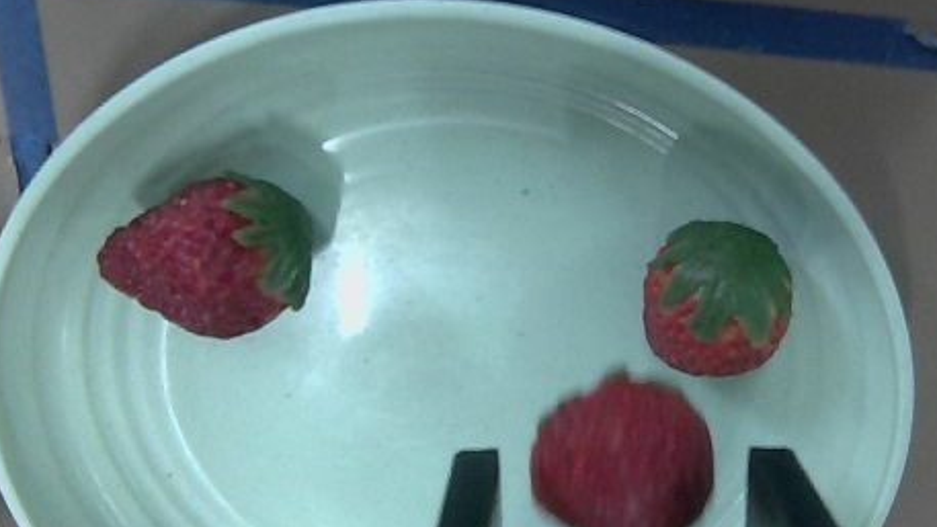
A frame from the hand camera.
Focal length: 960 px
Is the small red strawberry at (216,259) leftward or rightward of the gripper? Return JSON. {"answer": "left"}
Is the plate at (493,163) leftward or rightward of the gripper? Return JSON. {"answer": "left"}
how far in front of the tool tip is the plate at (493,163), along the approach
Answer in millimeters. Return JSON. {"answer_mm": 46}
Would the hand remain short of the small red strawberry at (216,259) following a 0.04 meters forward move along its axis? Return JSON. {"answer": false}
